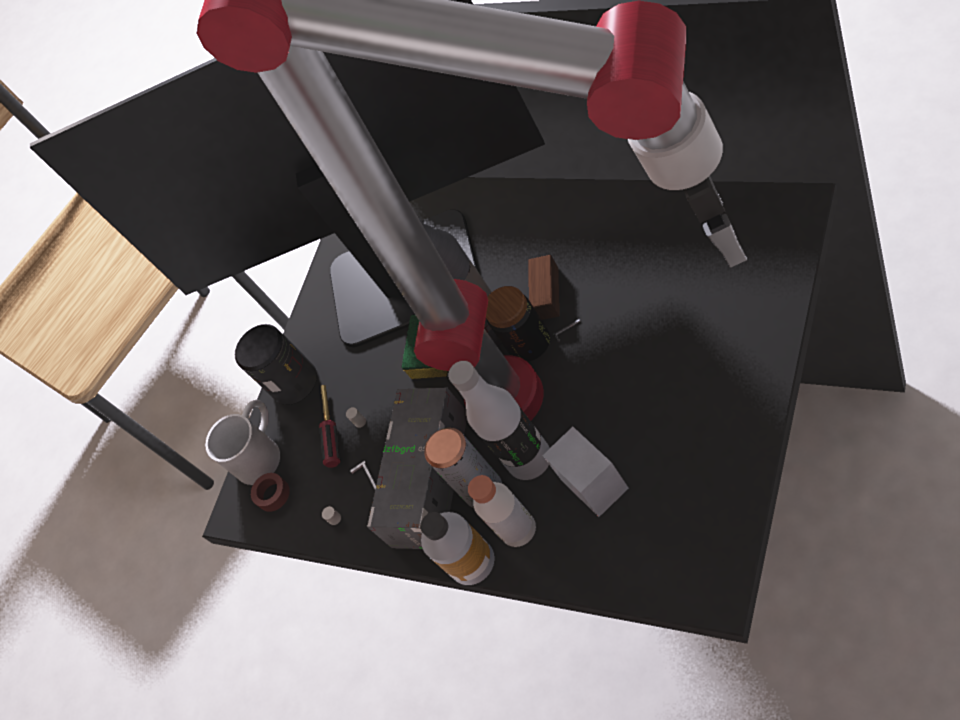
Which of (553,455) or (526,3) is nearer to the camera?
(553,455)

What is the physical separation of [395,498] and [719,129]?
68.8 cm

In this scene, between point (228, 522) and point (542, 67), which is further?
point (228, 522)

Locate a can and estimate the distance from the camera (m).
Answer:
(457, 461), 1.451 m

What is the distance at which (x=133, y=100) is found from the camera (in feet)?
4.688

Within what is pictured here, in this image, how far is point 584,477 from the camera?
1.442 meters

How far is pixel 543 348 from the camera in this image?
162.7 centimetres

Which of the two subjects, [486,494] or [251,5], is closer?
[251,5]

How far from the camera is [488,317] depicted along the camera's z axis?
1569 millimetres

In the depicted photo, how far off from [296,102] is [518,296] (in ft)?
1.778

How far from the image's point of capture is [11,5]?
4009mm

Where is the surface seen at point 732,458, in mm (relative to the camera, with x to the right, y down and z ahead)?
(300, 117, 1467)

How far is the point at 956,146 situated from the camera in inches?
96.87

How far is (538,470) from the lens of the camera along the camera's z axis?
1.543m

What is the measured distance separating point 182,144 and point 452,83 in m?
0.335

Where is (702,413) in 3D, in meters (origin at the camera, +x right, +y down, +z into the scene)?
(0.272, 0.065, 1.511)

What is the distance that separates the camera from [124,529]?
2.766 metres

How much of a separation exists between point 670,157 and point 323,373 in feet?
2.678
